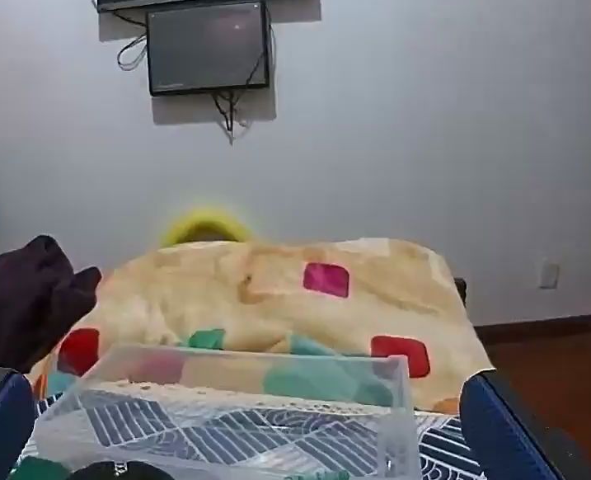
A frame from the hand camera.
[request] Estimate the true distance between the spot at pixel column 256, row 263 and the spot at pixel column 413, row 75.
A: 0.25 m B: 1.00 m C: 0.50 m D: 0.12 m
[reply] B
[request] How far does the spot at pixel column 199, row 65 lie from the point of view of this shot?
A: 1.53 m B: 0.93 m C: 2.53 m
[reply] A
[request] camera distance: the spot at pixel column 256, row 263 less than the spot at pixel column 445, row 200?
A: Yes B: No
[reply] A
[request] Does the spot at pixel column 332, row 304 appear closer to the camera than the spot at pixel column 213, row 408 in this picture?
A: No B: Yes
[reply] A
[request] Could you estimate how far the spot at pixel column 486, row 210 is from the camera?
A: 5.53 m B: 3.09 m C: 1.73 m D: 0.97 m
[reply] C
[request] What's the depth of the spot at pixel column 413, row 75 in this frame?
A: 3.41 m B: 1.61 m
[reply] B
